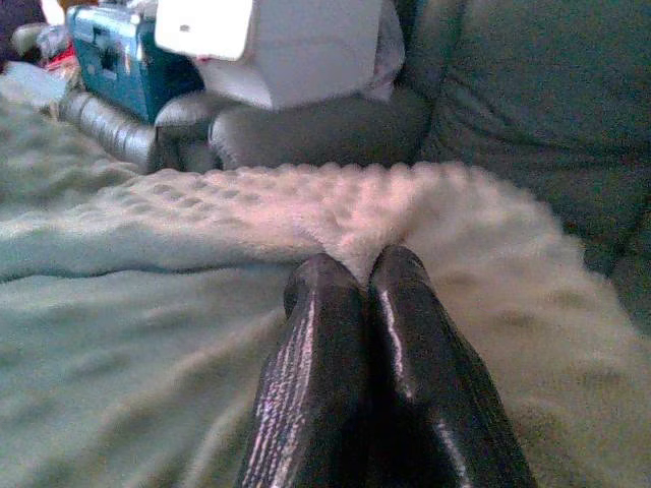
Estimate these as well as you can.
> Measured from the camera, is the spot at (122,261) farther than the spot at (428,332)?
Yes
> How far away from the viewer does the spot at (102,226) sit? Tell me briefly.
The depth is 12.1 cm.
> Which is further off, the spot at (135,110) or the spot at (298,238)? Tell me briefly.
Looks like the spot at (135,110).
> Given the spot at (38,288) and the spot at (119,14), return the one farther from the camera. Tell me briefly.
It would be the spot at (119,14).
> Please give distance of the spot at (135,110) from the spot at (298,238). Tell me briefly.
They're about 114.6 cm apart.
